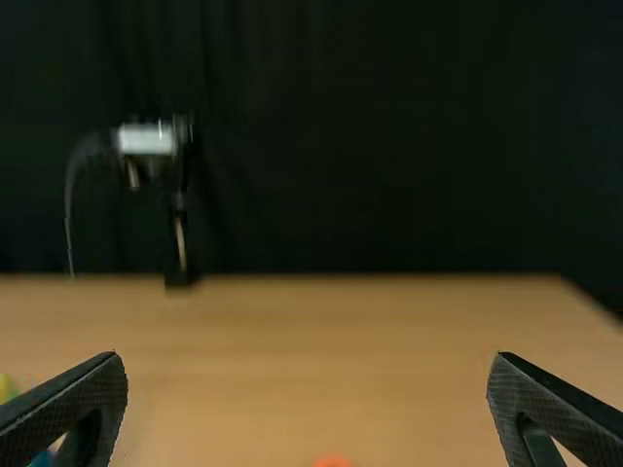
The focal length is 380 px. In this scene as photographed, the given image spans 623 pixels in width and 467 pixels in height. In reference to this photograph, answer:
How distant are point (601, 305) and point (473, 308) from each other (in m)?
0.400

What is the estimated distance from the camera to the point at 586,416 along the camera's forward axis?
2.42 inches

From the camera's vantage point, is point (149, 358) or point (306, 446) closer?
point (306, 446)

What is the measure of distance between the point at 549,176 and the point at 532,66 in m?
0.206

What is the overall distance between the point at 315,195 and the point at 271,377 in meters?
0.401

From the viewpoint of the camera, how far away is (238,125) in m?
0.733

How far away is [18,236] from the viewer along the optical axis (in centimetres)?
85.6

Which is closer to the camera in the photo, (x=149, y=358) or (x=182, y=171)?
(x=149, y=358)

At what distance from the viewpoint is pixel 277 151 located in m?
0.747

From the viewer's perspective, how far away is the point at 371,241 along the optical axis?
0.794 metres

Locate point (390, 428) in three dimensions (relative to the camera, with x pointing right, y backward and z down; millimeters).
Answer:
(92, -402, 208)

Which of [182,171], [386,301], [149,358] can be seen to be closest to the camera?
[149,358]

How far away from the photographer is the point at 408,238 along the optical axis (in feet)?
2.576

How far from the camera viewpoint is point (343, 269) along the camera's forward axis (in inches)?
32.29

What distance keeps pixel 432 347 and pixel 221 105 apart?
1.852 ft

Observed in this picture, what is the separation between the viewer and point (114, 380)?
0.090 m

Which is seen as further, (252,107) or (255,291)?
(252,107)

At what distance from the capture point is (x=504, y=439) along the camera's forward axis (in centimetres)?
8.7

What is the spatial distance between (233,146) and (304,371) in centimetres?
46.2

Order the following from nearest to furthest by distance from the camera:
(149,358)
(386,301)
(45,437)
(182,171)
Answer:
(45,437) < (149,358) < (386,301) < (182,171)

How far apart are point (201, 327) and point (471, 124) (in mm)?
597

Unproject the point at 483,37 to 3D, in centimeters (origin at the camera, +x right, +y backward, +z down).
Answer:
(31.1, -65.3, -34.6)

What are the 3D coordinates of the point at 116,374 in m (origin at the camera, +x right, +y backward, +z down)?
(-0.046, -0.092, 0.034)
